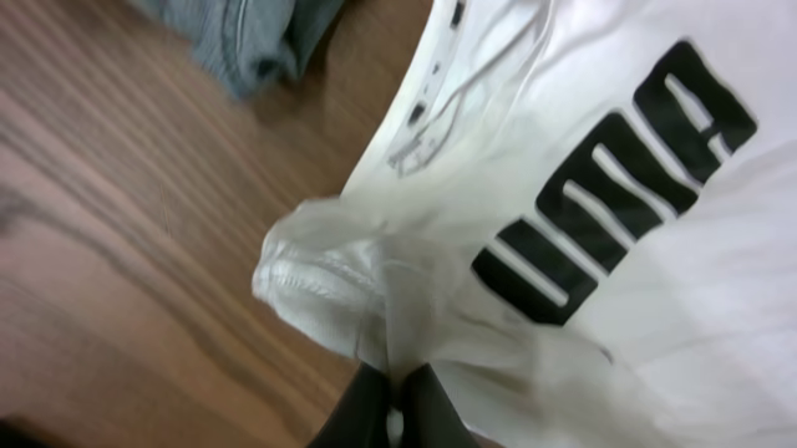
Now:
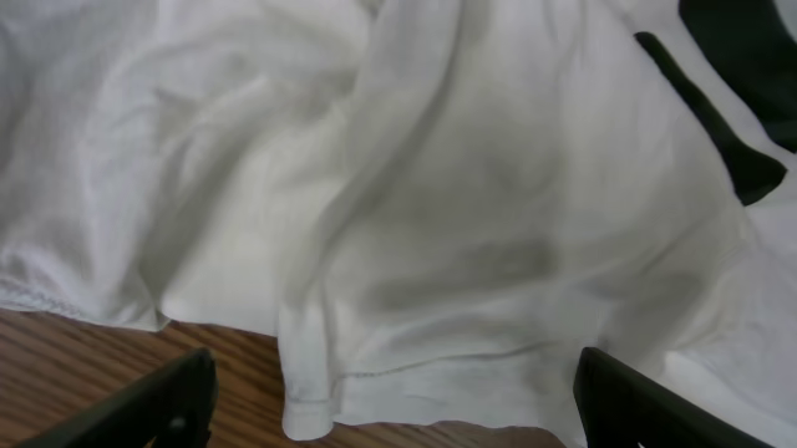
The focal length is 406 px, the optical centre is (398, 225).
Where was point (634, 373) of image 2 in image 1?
on the gripper
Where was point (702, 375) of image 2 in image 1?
[658, 333]
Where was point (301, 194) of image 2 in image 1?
[432, 175]
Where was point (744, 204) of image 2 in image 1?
[678, 217]
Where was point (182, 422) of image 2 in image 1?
on the gripper
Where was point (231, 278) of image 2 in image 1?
[382, 219]
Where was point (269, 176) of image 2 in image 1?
[418, 162]
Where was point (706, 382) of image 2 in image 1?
[661, 340]
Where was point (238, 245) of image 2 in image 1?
[391, 200]
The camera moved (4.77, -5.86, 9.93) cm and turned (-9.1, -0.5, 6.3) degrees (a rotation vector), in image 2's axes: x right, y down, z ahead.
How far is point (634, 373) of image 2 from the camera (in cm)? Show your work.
Match in image 1: it moves with the camera, so can't triangulate
Depth by eye ≈ 7.7 cm
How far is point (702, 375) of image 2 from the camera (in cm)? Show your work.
Match in image 1: (658, 333)
Lens distortion: small
Corrected for the turn = (658, 333) rotated by (9.1, 0.5, -6.3) degrees = (663, 238)
Shift in y = 238 - 375 = -137 px
Pixels from centre = 238 - 225 = 13 px
Depth = (focal length · move down - pixels from centre · move ahead) / shift = (406 · (-5.86) - 13 · 9.93) / (-137) = (-2379.16 - 129.09) / (-137) = -2508.25 / (-137) = 18.3 cm
